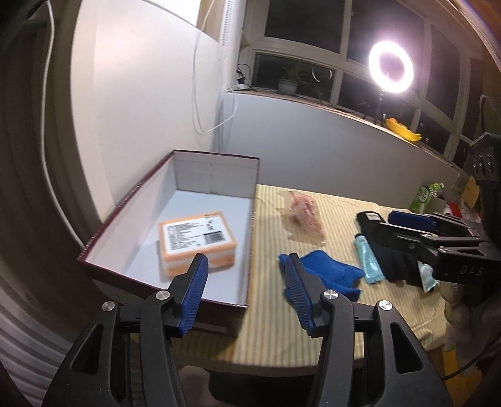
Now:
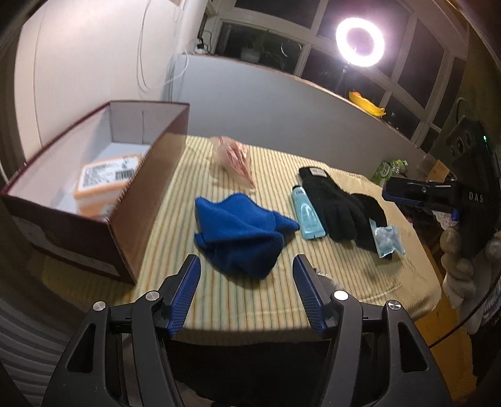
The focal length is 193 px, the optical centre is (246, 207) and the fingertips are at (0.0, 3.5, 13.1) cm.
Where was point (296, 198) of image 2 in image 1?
[359, 247]
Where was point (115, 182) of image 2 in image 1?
[207, 246]
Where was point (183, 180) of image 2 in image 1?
[262, 235]
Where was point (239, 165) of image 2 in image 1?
[312, 221]
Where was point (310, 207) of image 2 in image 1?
[371, 254]
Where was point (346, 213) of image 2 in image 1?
[399, 257]
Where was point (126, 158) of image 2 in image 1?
[208, 218]
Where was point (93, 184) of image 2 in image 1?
[182, 247]
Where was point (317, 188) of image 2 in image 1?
[374, 234]
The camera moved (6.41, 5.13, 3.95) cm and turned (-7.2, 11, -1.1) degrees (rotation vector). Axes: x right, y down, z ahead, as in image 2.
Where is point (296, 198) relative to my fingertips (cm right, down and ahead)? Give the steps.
Same point in image 1: (359, 247)
Lens distortion: too large to triangulate
Depth by eye ≈ 32.0 cm
Right of the camera = (x - centre x) · depth / focal length = (296 - 246) · 32.0 / 193 = 8.3 cm
Down from the camera = (y - centre y) · depth / focal length = (198 - 207) · 32.0 / 193 = -1.5 cm
From the fingertips = (right, down, depth) - fingertips = (8.3, -1.5, 32.0) - (0.0, 3.5, 13.1) = (8.3, -5.0, 18.9) cm
Is that point where the fingertips would close? no
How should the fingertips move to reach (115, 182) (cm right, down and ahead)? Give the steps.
Same point in image 1: (207, 246)
Lens distortion: too large to triangulate
Depth by eye ≈ 19.9 cm
Right of the camera ≈ -16.5 cm
Down from the camera ≈ -3.0 cm
From the fingertips = (right, down, depth) - fingertips = (-16.5, -3.0, 19.9) - (0.0, 3.5, 13.1) = (-16.5, -6.5, 6.8) cm
Is that point where the fingertips would close? no
